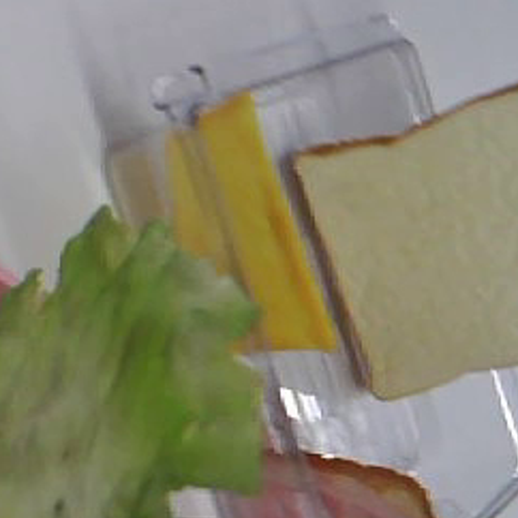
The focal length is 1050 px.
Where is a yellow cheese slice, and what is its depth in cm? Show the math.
Pixel: (268, 251)
Edge pixels: (197, 121), (279, 349)
Span in the image = √((279 - 197)² + (349 - 121)²) = 242 px
True span ≈ 7.5 cm
Depth = focal length · true span / span in the image = 1050 · 7.5 / 242 = 32.5 cm
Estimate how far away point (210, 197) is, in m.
0.329
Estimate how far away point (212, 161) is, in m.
0.321
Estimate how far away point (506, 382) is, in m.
0.435
